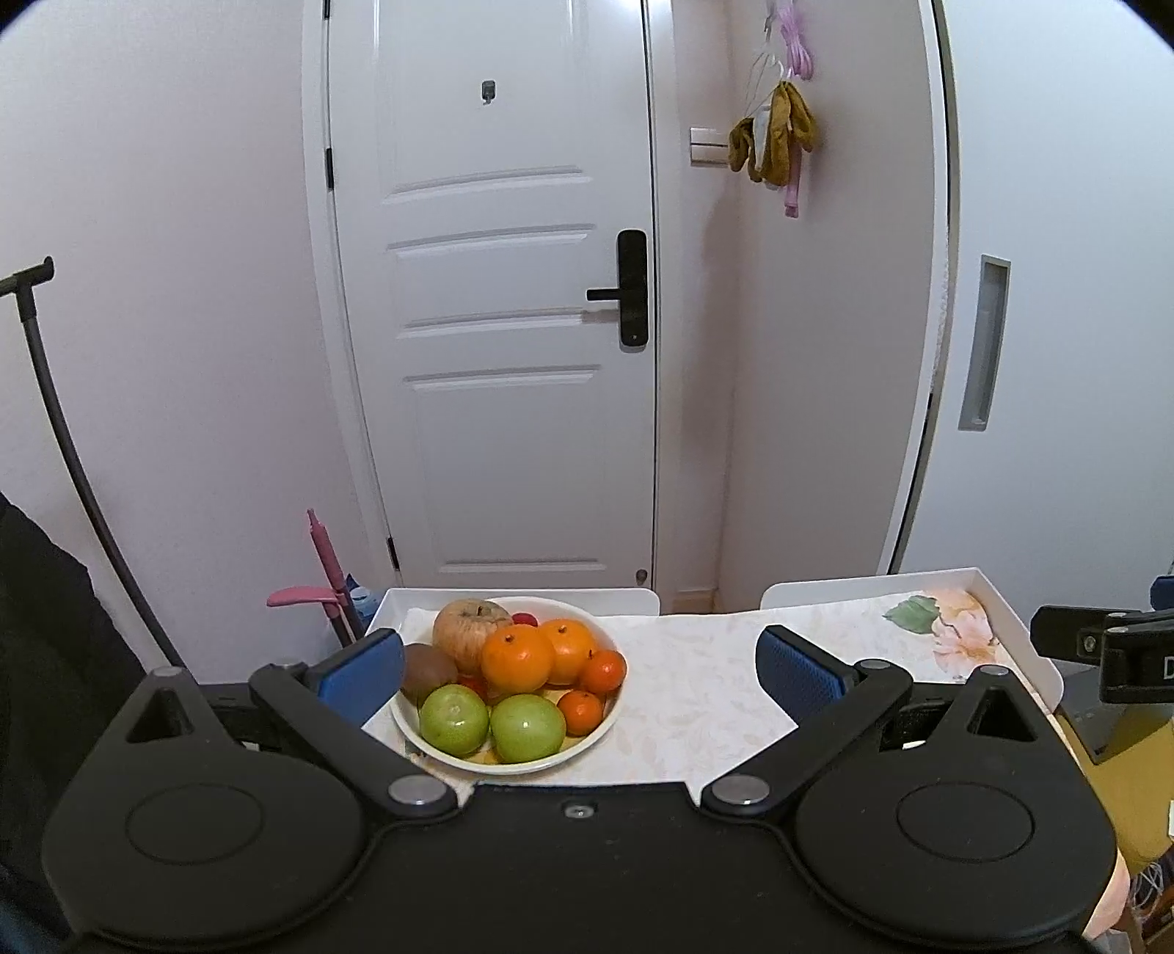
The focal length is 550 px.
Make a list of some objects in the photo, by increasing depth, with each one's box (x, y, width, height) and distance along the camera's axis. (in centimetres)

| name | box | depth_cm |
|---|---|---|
| green apple | [490, 694, 76, 69] | 36.6 |
| green apple | [419, 684, 70, 73] | 36.9 |
| orange fruit | [481, 625, 74, 69] | 39.5 |
| orange fruit | [558, 690, 46, 46] | 39.8 |
| white bowl | [391, 596, 233, 180] | 40.3 |
| brown kiwi | [400, 643, 59, 64] | 40.5 |
| orange fruit | [579, 649, 48, 46] | 41.4 |
| red apple | [431, 599, 80, 76] | 43.4 |
| orange fruit | [539, 619, 59, 67] | 44.5 |
| white light switch | [690, 128, 39, 38] | 101.9 |
| white door | [329, 0, 326, 588] | 105.7 |
| black door handle | [586, 230, 63, 118] | 119.3 |

